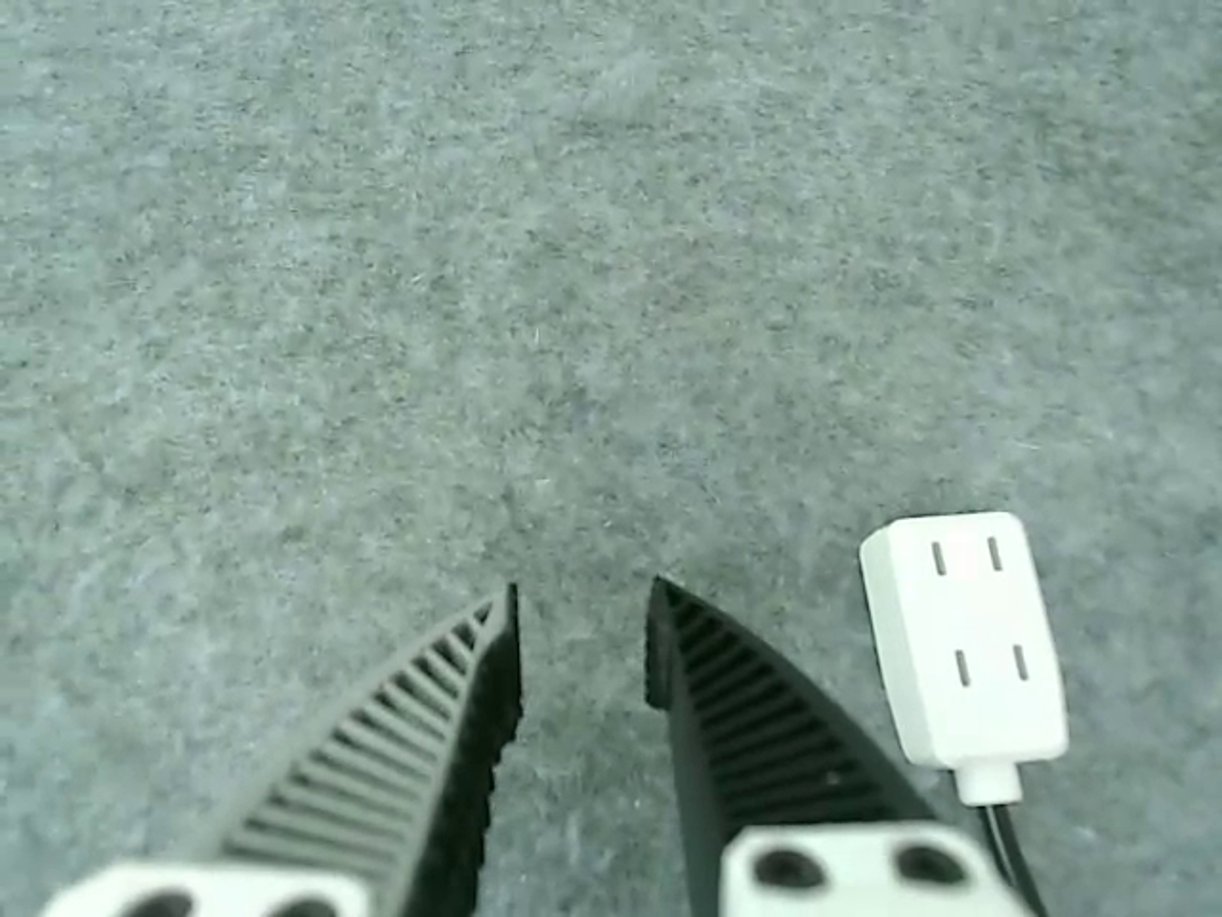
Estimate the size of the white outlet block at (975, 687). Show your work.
Actual span ≈ 5.6 cm
Opposite edges: (934, 516), (1002, 800)
Span in the image = √((1002 - 934)² + (800 - 516)²) = 292 px
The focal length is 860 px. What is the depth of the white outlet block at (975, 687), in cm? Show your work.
Distance from the camera = focal length × actual span / span in the image = 860 × 5.6 / 292 = 16.5 cm
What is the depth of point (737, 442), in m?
0.21
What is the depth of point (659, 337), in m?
0.22
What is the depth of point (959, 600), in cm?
17.3
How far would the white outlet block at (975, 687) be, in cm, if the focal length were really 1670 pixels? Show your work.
Distance from the camera = focal length × actual span / span in the image = 1670 × 5.6 / 292 = 32.0 cm
